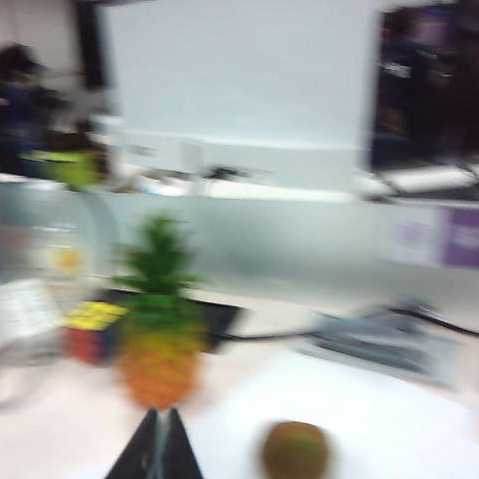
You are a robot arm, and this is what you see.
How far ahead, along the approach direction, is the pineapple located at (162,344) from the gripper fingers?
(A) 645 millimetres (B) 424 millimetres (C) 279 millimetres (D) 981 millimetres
(C)
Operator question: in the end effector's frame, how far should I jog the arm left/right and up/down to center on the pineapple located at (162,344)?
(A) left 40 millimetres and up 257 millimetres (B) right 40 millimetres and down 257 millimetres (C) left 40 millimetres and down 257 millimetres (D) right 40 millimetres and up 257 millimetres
(C)
